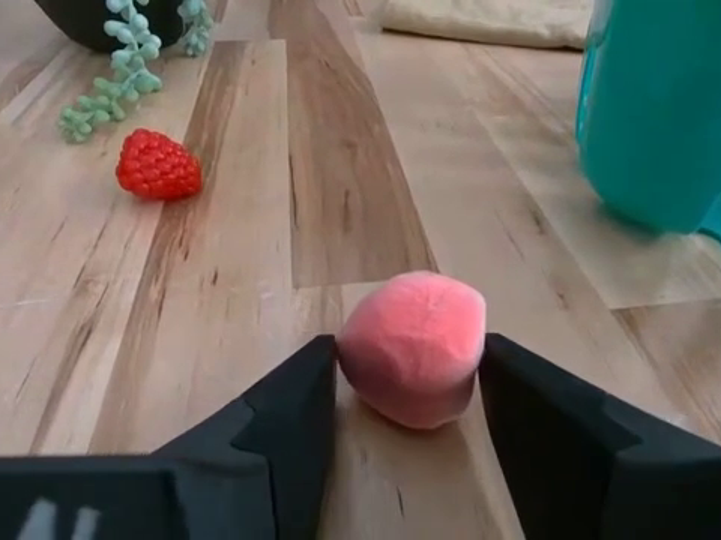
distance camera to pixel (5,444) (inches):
3.9
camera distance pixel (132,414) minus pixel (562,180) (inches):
-3.0
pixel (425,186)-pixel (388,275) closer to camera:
pixel (388,275)
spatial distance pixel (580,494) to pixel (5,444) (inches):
4.3
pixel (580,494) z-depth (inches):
2.6
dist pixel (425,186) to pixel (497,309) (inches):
2.5
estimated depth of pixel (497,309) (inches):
5.2
